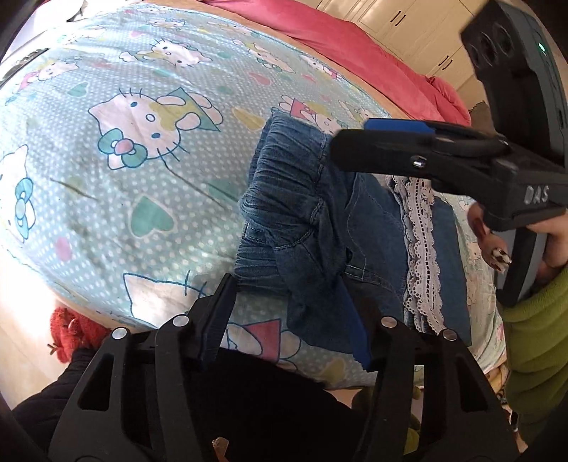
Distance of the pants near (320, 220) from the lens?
10.6cm.
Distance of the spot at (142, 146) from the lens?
12.5cm.
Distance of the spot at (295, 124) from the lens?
12.5cm.
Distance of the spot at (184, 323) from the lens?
7.2cm.
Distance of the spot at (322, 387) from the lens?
13.6cm.
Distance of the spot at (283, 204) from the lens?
10.4cm.
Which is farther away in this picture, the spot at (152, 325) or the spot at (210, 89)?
The spot at (210, 89).
